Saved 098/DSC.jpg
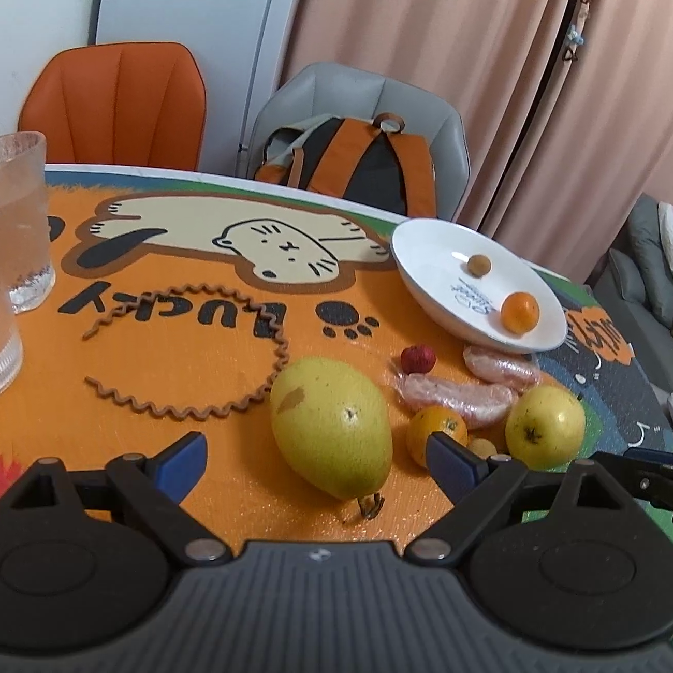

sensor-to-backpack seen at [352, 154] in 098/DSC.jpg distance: 0.678 m.
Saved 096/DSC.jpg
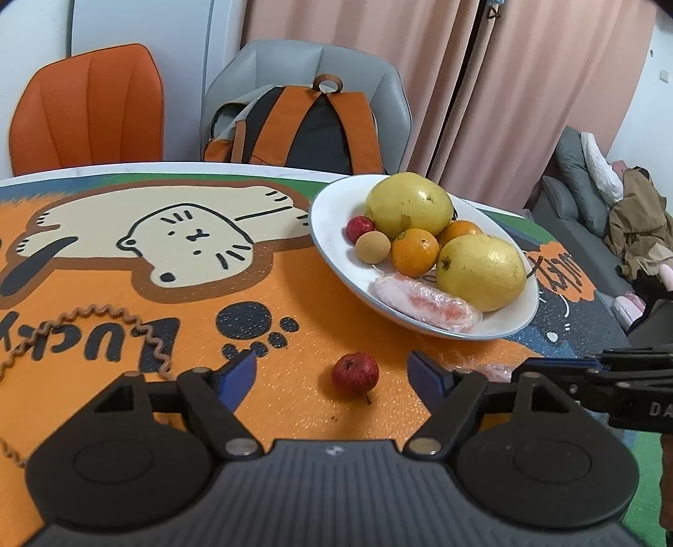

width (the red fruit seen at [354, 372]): 0.027 m.
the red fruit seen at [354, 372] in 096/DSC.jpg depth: 0.165 m.
